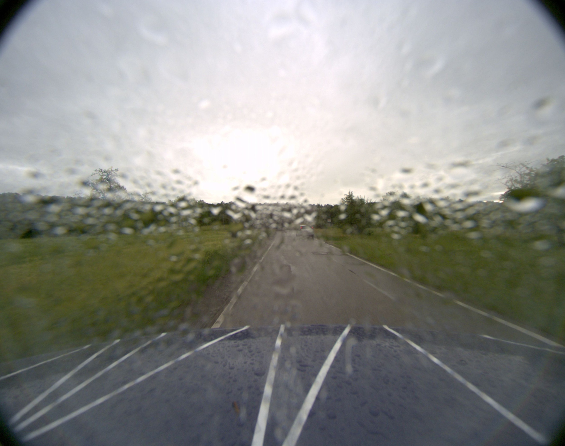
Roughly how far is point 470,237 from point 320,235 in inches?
673

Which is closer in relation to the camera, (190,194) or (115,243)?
(115,243)

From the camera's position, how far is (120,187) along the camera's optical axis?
28773 millimetres

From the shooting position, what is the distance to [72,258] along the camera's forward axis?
833cm

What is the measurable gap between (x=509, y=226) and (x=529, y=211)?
21.8m

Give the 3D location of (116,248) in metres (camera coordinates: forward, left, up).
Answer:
(12.70, 10.67, -1.48)

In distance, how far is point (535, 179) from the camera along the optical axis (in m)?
13.4

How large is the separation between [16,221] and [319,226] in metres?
49.3

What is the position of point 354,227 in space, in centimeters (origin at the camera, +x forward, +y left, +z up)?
(2479, -887, -33)

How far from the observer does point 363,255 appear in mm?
10146

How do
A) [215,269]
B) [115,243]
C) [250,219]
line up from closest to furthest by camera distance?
[215,269] < [115,243] < [250,219]

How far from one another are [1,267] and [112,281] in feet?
21.8

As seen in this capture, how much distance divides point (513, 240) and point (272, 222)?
42.8 m

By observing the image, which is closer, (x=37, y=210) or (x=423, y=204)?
(x=423, y=204)

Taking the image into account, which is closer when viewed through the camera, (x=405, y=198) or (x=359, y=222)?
(x=359, y=222)

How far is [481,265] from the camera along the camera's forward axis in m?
6.47

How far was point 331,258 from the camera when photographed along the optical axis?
1037 cm

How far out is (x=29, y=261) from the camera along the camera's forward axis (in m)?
8.25

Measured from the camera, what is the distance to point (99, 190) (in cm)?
2872

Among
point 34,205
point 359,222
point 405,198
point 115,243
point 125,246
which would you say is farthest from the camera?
point 405,198

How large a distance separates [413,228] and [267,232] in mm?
18409

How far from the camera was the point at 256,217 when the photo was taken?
5091cm

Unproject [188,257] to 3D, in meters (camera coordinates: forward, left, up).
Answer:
(6.66, 3.20, -1.08)
